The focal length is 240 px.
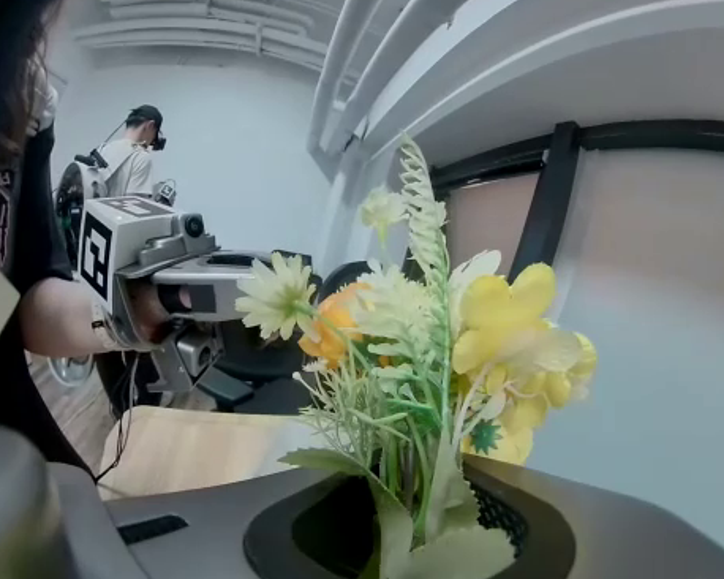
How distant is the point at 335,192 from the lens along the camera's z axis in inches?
80.64

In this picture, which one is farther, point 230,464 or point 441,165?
point 441,165

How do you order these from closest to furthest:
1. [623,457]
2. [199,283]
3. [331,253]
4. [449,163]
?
[199,283], [623,457], [449,163], [331,253]

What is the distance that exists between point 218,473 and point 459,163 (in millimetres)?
1577

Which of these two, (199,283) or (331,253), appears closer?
(199,283)

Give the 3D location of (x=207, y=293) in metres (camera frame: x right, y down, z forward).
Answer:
(-0.097, 0.000, 0.145)

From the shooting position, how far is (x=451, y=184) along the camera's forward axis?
1.295 metres

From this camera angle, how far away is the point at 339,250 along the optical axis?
211.2 centimetres

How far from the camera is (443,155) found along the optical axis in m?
1.262

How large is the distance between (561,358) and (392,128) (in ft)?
5.924

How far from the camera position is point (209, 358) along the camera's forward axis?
198 millimetres

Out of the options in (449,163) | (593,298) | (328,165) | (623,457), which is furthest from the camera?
(328,165)

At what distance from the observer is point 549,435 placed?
52.2cm

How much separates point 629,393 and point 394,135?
6.105ft

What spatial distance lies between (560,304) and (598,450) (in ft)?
1.558

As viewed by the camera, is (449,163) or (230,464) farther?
(449,163)

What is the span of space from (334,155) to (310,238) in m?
0.814

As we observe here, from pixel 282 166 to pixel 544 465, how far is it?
2787 mm

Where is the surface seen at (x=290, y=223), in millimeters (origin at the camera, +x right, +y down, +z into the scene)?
(-694, -633, 2346)

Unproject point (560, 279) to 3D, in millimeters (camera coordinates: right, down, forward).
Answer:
(647, -60, 632)

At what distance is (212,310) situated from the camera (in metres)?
0.149

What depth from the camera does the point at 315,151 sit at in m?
2.272

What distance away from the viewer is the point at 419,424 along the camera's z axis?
0.277ft
